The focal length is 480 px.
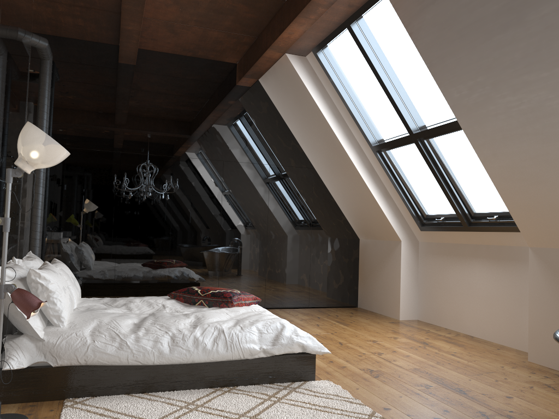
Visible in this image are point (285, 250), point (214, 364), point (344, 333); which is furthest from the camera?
point (285, 250)

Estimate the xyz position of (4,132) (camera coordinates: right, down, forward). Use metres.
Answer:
(-2.28, -0.64, 4.01)

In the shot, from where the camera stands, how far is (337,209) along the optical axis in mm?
7105

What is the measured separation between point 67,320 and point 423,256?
4.43m

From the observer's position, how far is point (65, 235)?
588cm

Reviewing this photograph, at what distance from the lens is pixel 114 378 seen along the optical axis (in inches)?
118

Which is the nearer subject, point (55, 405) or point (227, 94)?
point (55, 405)

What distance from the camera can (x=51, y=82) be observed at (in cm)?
571

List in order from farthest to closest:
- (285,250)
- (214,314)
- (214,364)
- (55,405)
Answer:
(285,250) → (214,314) → (214,364) → (55,405)

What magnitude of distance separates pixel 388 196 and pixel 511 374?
2787mm

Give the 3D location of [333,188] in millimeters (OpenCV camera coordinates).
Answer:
(766, -300, 6900)

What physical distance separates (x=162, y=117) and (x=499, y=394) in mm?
4924

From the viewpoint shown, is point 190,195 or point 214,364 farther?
point 190,195

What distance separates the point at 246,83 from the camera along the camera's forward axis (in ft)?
21.6

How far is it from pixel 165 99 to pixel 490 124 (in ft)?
13.5

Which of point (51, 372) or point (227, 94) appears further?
point (227, 94)

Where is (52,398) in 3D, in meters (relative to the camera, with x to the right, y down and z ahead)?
(-1.35, 1.12, 2.88)

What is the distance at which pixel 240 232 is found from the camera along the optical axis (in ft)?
21.7

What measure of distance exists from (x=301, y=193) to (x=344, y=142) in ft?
4.06

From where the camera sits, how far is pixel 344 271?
7.10 metres

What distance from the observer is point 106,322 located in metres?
3.22

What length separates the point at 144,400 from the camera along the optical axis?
2907mm

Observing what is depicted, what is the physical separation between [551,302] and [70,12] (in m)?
5.54
